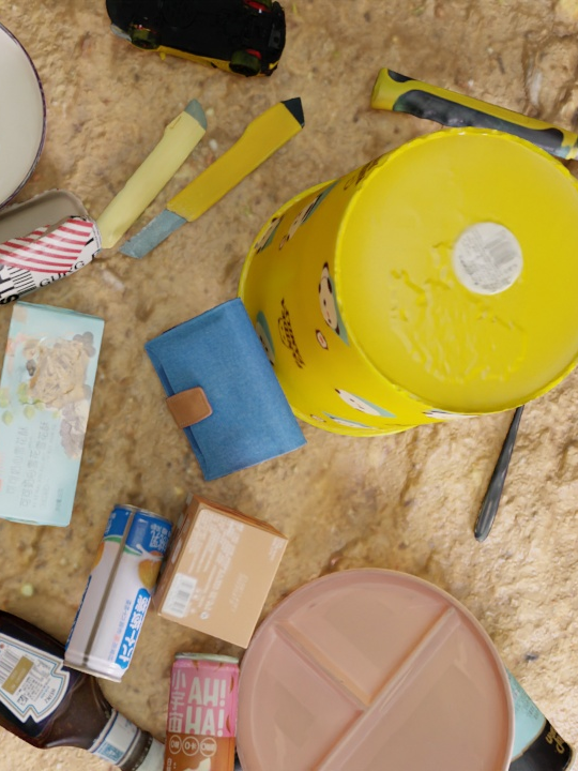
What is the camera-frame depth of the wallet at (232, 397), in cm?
80.6
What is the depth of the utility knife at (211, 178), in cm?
83.9
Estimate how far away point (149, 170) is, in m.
0.823
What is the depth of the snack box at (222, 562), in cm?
80.0
